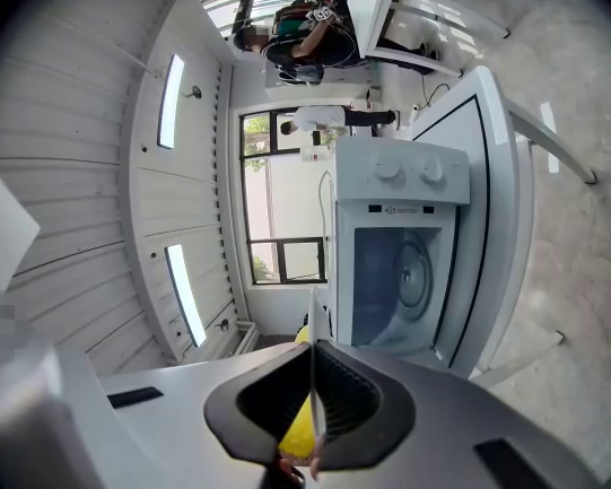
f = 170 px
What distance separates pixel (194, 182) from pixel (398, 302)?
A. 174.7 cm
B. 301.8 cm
B

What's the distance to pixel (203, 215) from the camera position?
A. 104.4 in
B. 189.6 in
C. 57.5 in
A

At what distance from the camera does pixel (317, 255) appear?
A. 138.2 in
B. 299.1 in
A

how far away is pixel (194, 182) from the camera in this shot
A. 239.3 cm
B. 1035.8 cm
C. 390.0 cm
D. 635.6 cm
A

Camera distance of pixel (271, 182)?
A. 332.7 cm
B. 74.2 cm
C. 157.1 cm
A

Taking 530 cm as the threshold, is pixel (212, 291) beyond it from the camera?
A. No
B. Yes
A

